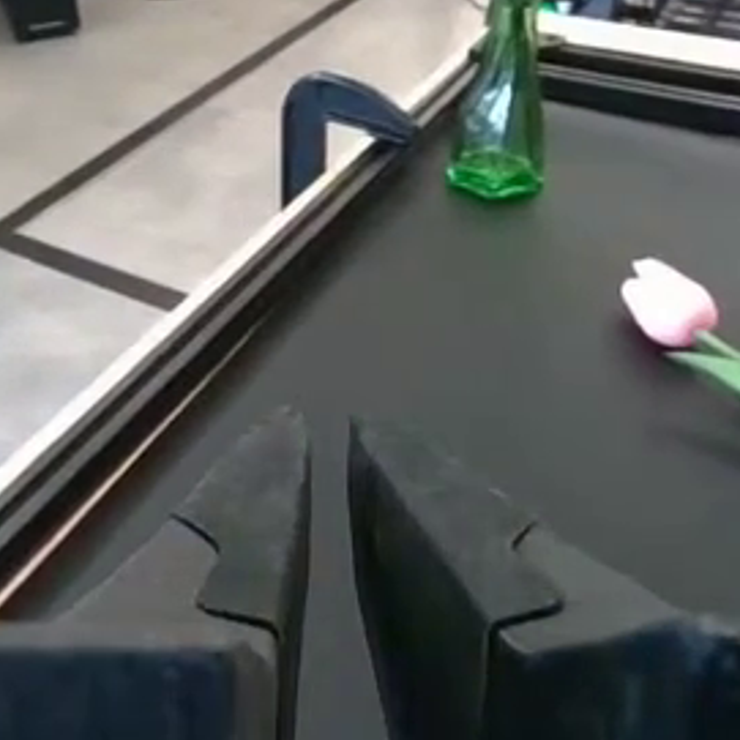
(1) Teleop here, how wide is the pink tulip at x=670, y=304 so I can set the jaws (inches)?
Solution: 1.7 inches
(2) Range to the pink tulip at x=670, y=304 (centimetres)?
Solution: 41.1 centimetres
